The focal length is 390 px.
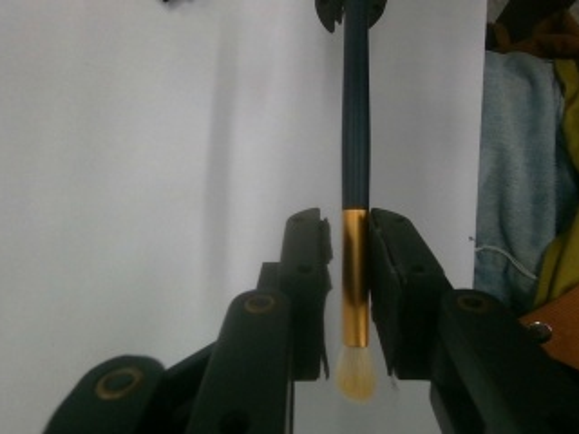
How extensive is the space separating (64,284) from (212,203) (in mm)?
64

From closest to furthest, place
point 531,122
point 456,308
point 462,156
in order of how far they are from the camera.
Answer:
point 456,308 → point 462,156 → point 531,122

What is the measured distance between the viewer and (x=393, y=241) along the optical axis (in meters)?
0.09

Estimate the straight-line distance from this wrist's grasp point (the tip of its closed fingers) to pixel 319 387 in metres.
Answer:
0.08

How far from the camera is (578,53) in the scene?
0.958 feet

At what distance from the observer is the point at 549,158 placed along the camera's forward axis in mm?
247

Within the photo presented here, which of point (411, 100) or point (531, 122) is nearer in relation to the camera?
point (411, 100)

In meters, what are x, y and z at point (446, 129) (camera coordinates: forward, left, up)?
(0.187, -0.076, 0.043)

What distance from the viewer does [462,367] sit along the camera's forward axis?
0.06 metres

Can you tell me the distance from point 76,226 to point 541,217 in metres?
0.26

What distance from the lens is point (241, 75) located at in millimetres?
176

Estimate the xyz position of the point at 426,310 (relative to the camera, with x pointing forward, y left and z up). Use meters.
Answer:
(0.072, -0.026, -0.017)

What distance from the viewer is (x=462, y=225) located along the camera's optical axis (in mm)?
180

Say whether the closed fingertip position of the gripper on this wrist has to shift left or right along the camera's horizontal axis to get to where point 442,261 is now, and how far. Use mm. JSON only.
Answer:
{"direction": "right", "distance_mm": 54}

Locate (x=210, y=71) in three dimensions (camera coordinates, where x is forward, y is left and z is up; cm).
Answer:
(17.4, 3.4, 6.4)

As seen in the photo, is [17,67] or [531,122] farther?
[531,122]

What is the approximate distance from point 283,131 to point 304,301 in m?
0.11

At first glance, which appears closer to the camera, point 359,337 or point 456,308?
point 456,308

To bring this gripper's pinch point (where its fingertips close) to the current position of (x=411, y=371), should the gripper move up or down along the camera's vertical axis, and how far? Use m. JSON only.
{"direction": "down", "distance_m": 0.025}

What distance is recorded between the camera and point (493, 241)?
261mm

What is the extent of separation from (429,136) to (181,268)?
12.8cm

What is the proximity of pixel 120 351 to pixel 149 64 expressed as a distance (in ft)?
0.39

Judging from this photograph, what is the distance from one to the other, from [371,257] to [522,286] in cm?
20.0

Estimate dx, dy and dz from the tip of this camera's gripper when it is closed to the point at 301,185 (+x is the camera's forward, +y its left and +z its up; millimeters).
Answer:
(60, 10, 20)

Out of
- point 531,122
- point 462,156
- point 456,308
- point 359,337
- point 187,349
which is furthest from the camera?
point 531,122

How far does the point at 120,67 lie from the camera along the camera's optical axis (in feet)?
0.55

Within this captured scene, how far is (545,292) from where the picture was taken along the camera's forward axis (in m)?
0.23
